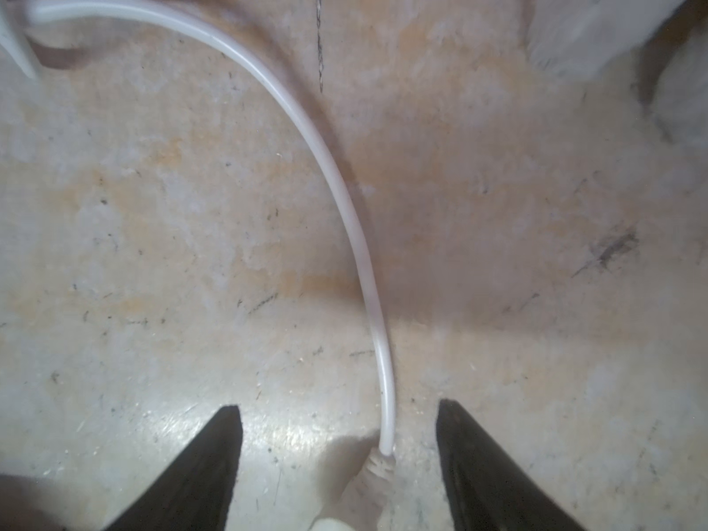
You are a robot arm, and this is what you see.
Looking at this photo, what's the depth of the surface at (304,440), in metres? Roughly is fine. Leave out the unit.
0.15
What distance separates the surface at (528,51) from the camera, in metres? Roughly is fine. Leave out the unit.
0.14
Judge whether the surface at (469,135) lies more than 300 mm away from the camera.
No.
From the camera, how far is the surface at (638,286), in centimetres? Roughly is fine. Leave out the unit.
15
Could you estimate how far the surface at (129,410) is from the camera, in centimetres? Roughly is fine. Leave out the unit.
15
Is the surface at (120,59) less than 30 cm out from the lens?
Yes.
